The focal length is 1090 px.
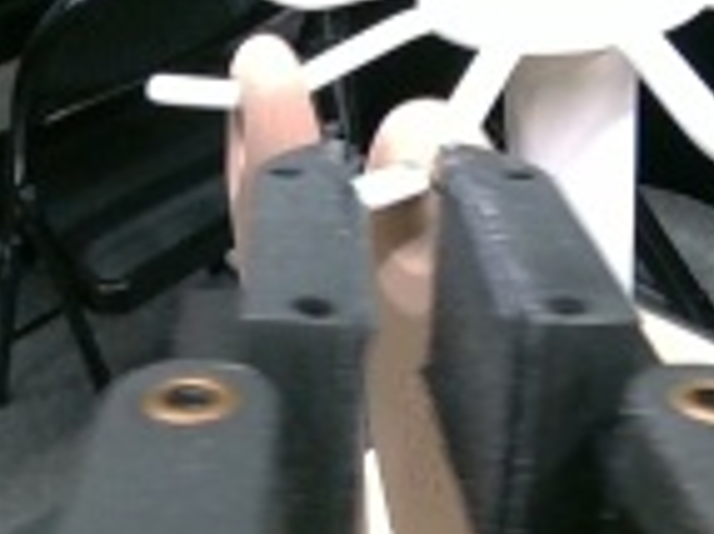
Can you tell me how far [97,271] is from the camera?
1.205 meters

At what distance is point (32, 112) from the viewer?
1.067 m

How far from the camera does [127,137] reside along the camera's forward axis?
141.7 centimetres

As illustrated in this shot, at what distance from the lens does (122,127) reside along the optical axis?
4.704 ft

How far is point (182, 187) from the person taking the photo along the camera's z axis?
1311 mm

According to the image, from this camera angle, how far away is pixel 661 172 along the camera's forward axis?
1654mm

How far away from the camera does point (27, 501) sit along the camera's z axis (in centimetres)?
151.6

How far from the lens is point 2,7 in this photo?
1042 mm

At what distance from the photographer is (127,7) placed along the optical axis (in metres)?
1.048
